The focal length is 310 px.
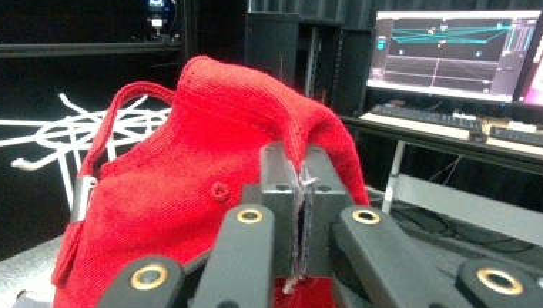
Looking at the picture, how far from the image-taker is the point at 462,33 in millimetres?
1340

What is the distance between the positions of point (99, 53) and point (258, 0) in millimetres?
1440

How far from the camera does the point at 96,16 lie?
3.797 feet

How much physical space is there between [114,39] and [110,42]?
0.076ft

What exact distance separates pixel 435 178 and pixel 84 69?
1.919m

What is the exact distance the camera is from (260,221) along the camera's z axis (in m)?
0.072

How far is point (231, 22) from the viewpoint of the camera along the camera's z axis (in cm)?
158.5

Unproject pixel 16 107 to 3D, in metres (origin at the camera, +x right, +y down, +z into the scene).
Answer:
(-0.862, -0.157, 1.003)

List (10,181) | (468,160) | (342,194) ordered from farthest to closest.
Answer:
(468,160)
(10,181)
(342,194)

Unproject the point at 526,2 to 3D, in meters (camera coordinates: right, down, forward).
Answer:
(1.231, -0.734, 1.542)

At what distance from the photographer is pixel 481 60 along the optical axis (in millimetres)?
1331

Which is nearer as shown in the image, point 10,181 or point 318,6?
point 10,181

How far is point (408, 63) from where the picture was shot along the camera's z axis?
1.471 metres

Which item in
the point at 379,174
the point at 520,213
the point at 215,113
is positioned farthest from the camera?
the point at 379,174

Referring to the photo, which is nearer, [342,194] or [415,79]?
[342,194]

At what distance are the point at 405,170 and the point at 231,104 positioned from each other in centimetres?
208.3

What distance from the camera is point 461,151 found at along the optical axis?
984 millimetres

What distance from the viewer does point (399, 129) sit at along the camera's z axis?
1071mm

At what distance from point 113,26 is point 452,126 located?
4.727 ft

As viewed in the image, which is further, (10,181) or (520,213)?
(520,213)

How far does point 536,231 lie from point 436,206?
39.4 cm

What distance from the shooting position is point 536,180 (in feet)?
5.532

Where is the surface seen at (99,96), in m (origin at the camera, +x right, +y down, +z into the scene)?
(-0.702, -0.235, 1.226)
